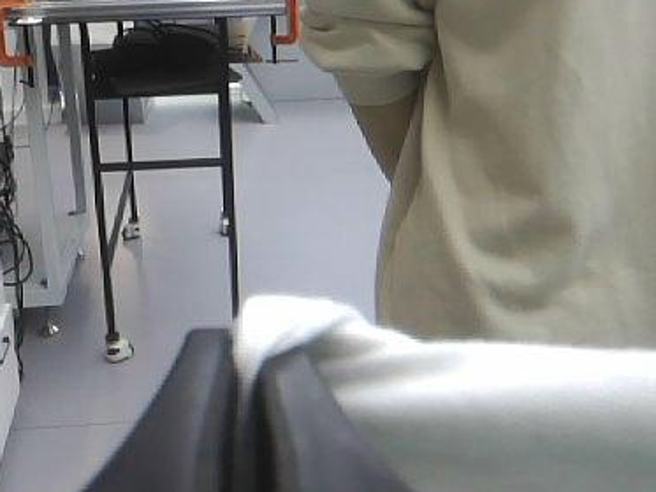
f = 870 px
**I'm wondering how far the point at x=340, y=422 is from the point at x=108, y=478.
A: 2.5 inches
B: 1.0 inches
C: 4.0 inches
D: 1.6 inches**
B

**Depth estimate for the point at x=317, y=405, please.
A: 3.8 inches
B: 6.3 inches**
A

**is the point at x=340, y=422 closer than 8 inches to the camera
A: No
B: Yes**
B

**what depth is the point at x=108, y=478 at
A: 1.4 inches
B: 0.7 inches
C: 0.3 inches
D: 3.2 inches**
D

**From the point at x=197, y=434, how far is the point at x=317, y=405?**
0.6 inches

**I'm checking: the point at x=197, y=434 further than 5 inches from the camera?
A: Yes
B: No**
B

